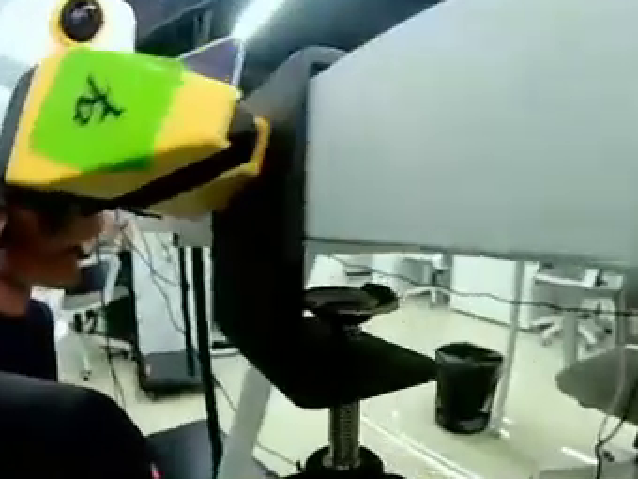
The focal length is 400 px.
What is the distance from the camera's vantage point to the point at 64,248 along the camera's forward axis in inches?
5.51

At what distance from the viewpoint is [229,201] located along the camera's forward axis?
0.257ft

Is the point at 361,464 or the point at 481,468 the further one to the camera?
the point at 481,468

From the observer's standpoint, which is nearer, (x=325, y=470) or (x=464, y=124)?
(x=464, y=124)

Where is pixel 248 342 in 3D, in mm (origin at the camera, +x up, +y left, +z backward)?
(-19, 13, -72)

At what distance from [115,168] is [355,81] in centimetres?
3.7

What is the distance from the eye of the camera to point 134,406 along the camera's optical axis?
1.393 meters

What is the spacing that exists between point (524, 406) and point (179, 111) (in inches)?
71.12

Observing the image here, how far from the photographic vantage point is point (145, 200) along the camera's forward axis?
0.071 metres

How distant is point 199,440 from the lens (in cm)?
107.7

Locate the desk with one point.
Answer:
(612, 85)

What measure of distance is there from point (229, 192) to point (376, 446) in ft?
4.415

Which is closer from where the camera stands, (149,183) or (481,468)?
(149,183)

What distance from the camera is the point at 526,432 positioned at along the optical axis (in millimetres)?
1212

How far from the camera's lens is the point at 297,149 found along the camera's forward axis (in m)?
0.055

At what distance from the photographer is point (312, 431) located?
4.272ft

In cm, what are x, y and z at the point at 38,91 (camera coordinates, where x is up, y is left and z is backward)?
(2.9, 5.1, -5.5)

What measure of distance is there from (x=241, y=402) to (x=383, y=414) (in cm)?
92.9
